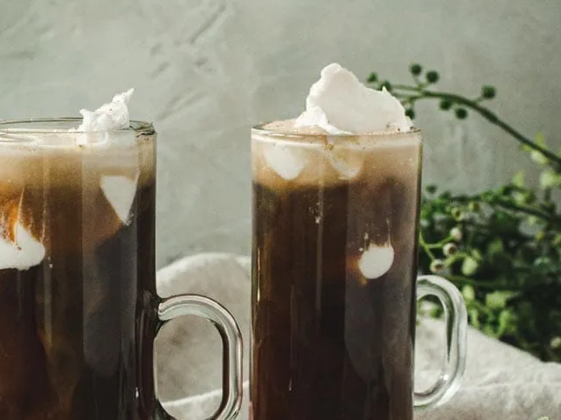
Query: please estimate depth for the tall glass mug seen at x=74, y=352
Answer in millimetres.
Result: The depth is 600 millimetres.
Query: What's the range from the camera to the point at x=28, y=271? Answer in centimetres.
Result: I'd say 59.4 centimetres.
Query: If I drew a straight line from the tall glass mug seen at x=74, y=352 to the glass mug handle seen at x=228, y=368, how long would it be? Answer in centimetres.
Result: They're about 6.1 centimetres apart.
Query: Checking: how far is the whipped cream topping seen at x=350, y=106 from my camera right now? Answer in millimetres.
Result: Looks like 608 millimetres.
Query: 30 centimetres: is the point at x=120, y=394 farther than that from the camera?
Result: yes
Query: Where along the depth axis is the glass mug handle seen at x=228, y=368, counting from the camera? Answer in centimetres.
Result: 63.4 centimetres from the camera.
